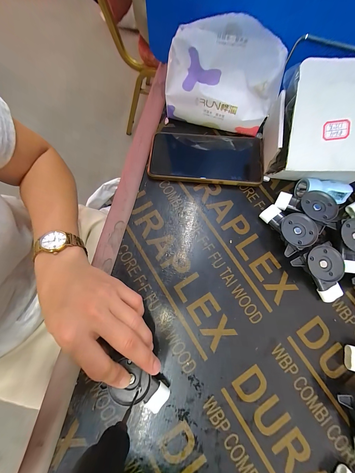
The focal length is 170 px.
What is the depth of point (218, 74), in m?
0.203
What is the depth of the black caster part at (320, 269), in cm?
21.6
